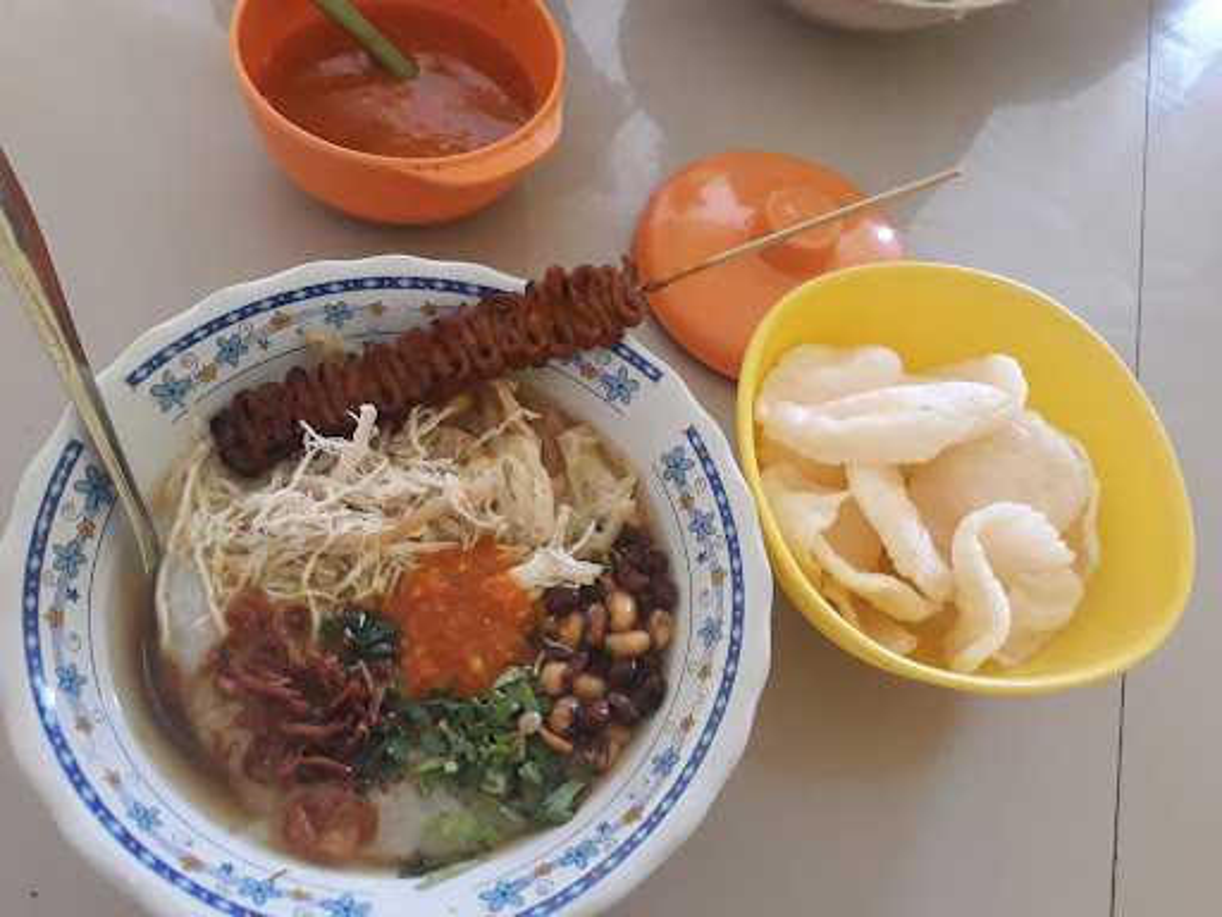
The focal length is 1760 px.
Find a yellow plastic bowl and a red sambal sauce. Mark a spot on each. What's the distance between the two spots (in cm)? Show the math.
Yellow plastic bowl: pixel (1063, 397), depth ≈ 45.9 cm
Red sambal sauce: pixel (461, 622), depth ≈ 41.1 cm
Offset in the image plane ≈ 16.2 cm
Depth offset = 45.9 - 41.1 = 4.8 cm
Straight-line distance = sqrt(offset in the image plane^2 + depth offset^2) = sqrt(16.2^2 + 4.8^2) = 16.9 cm
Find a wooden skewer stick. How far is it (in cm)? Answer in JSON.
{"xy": [803, 228], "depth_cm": 43.6}
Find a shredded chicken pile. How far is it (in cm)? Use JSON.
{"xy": [404, 502], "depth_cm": 41.8}
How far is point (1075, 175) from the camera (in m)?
0.534
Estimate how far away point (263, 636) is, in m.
0.405
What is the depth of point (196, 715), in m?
0.399
